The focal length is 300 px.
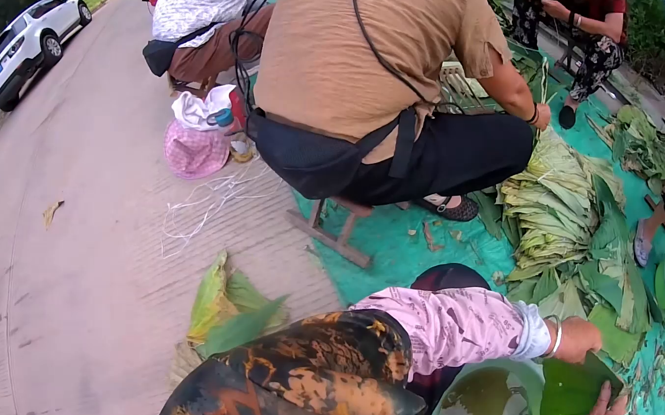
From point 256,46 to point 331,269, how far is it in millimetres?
636

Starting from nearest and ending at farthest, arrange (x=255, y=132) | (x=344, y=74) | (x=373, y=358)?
(x=373, y=358) → (x=344, y=74) → (x=255, y=132)

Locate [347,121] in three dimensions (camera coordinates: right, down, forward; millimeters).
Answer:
(23, -134, 453)

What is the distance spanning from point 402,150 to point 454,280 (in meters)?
0.231

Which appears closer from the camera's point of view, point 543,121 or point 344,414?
point 344,414

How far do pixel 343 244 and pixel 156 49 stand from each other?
101.7 cm

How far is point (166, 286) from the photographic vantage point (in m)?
0.886

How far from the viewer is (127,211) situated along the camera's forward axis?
3.668ft

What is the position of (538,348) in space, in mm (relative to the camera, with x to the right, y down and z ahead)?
(268, 175, 289)

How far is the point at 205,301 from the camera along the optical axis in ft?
2.747

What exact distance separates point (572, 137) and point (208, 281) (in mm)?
1706

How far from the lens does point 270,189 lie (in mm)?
1063

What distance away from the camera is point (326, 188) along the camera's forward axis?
22.50 inches

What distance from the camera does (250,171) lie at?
43.39 inches

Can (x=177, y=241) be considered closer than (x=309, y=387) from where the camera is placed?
No

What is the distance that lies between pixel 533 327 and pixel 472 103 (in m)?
0.685

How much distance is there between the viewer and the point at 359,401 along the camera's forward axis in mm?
132

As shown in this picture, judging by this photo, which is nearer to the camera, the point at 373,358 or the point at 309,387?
the point at 309,387

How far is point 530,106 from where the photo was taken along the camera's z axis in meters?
0.619

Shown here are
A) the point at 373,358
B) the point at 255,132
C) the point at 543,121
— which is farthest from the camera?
the point at 543,121

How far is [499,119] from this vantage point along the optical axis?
1.786 feet

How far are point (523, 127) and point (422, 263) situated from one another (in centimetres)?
48.8

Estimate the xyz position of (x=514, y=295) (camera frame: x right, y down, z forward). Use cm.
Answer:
(53.5, 24.4, 73.7)
